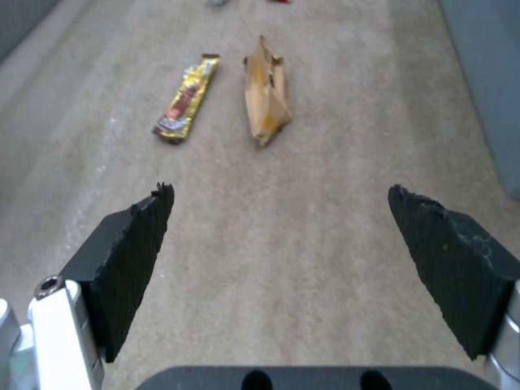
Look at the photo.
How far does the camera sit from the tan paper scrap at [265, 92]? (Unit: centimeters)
48.2 centimeters

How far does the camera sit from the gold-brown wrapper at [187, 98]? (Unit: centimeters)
59.1 centimeters

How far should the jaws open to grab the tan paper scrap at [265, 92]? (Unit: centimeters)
9.1 centimeters

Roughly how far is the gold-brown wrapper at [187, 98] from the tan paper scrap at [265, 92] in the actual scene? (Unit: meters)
0.206 meters

